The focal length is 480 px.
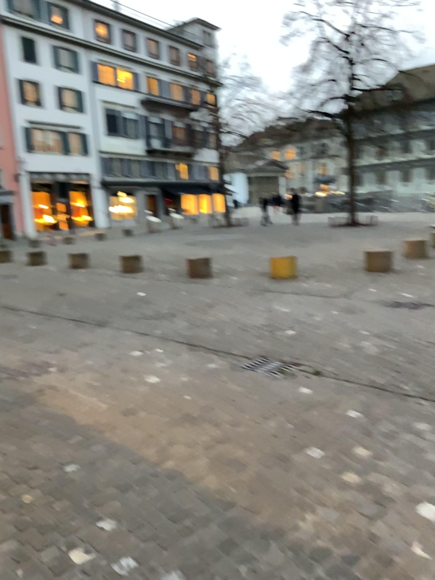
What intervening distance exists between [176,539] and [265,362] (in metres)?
2.56

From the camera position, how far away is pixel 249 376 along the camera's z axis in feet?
13.8

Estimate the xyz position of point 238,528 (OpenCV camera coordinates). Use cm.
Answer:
(9, 108, 215)

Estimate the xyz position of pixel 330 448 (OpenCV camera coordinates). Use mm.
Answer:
(666, 962, 2826)

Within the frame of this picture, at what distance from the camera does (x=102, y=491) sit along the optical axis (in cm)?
248

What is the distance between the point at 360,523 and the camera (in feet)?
7.02

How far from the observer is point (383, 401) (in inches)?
137

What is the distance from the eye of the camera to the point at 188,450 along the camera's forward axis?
2893 millimetres

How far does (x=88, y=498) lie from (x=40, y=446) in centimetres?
75

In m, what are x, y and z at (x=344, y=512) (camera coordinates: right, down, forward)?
(0.59, 1.05, 2.22)

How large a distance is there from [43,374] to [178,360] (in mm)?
1264

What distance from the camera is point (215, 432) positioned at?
313 centimetres

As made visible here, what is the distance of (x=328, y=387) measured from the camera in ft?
12.5

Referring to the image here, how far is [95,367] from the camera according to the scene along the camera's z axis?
4.61m

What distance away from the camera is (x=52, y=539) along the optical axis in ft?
6.99

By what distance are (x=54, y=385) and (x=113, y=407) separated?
830 millimetres

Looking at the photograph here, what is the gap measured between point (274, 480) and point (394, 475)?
24.3 inches
